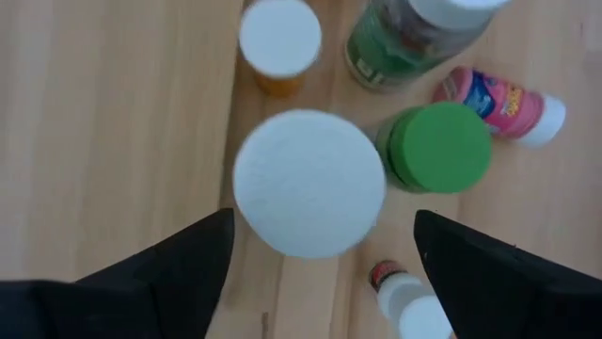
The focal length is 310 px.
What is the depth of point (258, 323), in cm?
23.1
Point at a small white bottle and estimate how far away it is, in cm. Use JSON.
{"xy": [408, 301], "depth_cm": 17.5}
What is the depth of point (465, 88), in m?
0.203
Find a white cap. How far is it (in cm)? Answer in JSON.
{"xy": [280, 32], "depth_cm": 16.3}
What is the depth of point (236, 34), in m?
0.183
